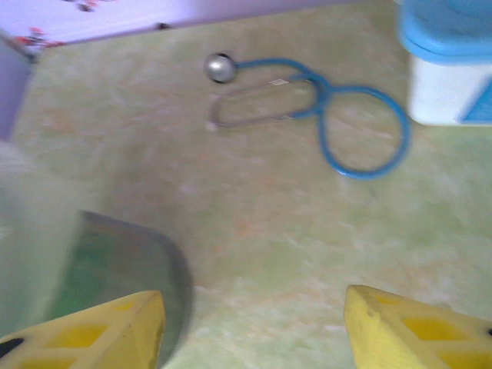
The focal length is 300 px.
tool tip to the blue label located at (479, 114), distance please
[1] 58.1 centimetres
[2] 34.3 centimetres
2

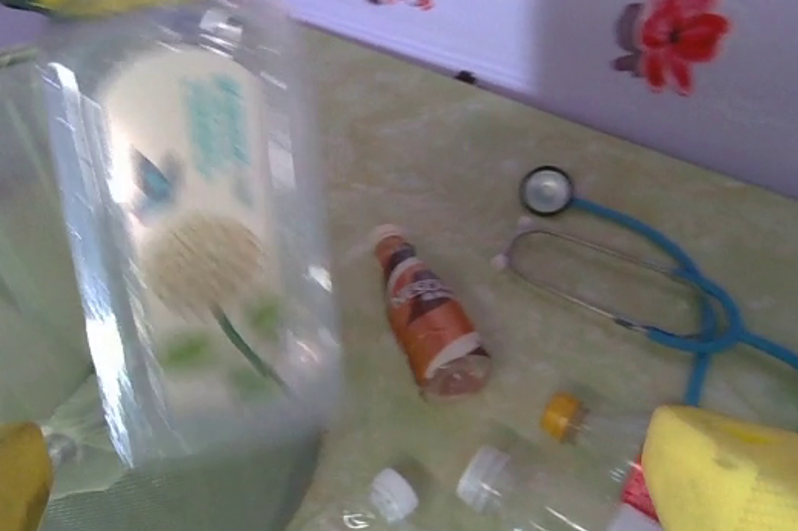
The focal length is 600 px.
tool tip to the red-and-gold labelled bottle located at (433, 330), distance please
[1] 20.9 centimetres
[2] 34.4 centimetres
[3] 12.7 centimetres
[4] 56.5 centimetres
2

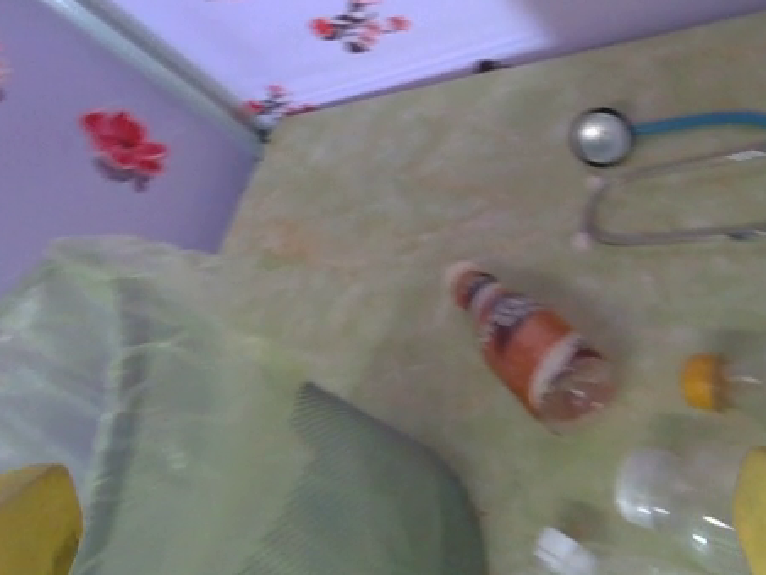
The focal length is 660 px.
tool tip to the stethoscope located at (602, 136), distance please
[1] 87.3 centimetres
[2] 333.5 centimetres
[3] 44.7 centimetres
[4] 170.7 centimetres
3

